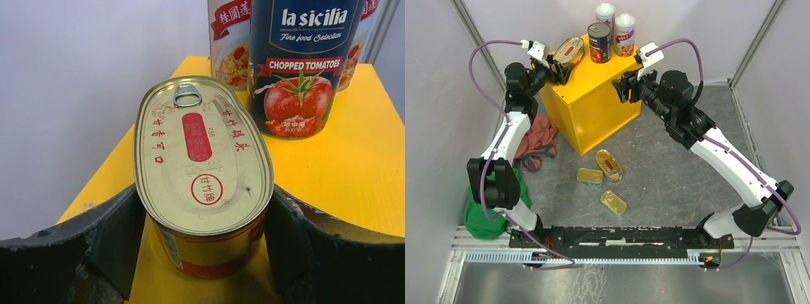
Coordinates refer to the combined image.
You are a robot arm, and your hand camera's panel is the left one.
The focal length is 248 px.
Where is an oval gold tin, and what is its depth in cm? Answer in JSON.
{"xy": [199, 158], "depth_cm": 13.1}
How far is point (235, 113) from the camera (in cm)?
15.9
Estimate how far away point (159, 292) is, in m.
0.123
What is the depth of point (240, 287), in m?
0.122
